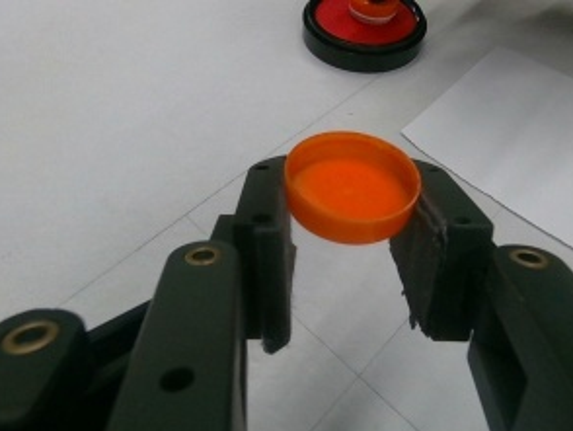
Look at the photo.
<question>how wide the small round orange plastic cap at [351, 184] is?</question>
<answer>3 cm.</answer>
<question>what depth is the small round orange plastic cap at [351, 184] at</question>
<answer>11 cm.</answer>
